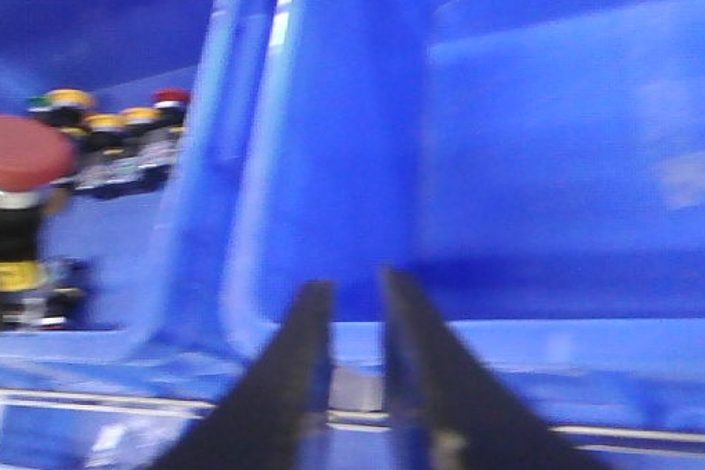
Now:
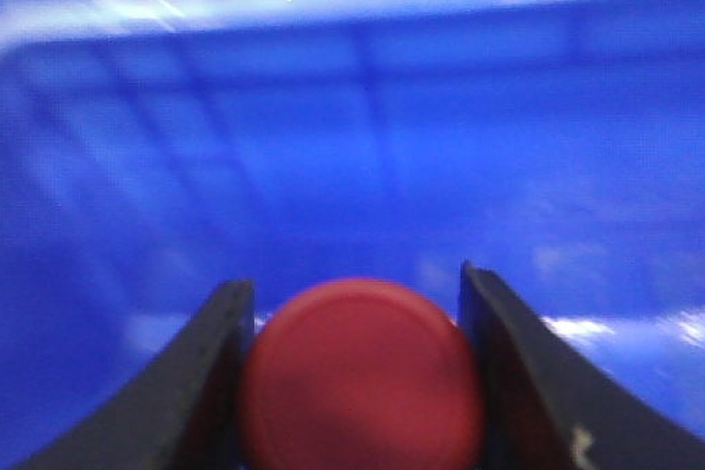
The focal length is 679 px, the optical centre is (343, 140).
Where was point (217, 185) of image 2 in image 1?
out of view
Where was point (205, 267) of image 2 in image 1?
[465, 13]
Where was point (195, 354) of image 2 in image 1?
on the gripper
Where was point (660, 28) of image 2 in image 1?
out of view
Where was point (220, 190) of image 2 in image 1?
out of view
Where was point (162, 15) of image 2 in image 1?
out of view
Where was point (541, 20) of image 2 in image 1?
out of view
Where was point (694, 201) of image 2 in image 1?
out of view
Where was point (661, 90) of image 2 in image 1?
out of view
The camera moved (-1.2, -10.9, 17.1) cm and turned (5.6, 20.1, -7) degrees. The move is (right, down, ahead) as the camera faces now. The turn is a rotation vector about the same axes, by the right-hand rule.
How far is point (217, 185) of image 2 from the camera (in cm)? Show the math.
Same point in image 1: out of view, so can't triangulate
Estimated depth ≈ 31.4 cm
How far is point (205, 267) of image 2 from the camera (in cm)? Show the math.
Same point in image 1: (465, 13)
Lens distortion: small
Without the rotation = (465, 13) rotated by (-5.6, -20.1, 7) degrees = (235, 82)
Shift in y = 82 - 267 = -185 px
Pixels from centre = 82 - 140 = -58 px
Depth = (focal length * move down - pixels from centre * move ahead) / shift = (679 * (-10.9) - (-58) * 17.1) / (-185) = (-7401.1 - (-991.8)) / (-185) = -6409.3 / (-185) = 34.6 cm
